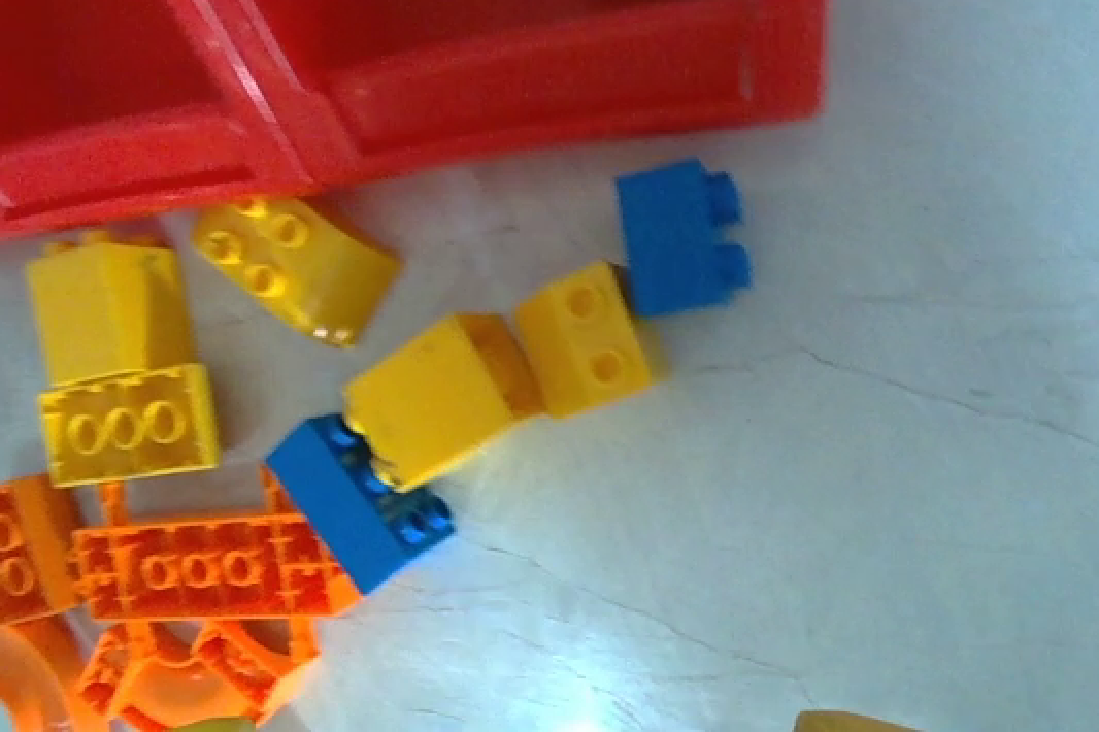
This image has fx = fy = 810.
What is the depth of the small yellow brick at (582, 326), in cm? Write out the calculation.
Real span: about 3.0 cm
Opposite edges: (565, 279), (610, 401)
Span in pixels = sqrt((610 - 565)^2 + (401 - 279)^2) = 130 px
Distance from the camera = focal length * real span / span in pixels = 810 * 3.0 / 130 = 18.7 cm
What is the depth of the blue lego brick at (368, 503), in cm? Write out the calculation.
Real span: about 4.7 cm
Opposite edges: (306, 422), (412, 559)
Span in pixels = sqrt((412 - 306)^2 + (559 - 422)^2) = 173 px
Distance from the camera = focal length * real span / span in pixels = 810 * 4.7 / 173 = 22.0 cm
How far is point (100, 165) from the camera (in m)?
0.220
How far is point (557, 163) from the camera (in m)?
0.217
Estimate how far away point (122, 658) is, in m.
0.278
